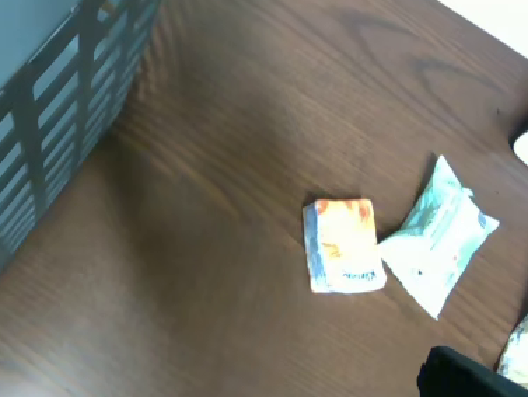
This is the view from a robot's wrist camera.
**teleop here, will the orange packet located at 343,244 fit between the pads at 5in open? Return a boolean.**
true

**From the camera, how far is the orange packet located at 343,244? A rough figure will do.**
Somewhere near 37cm.

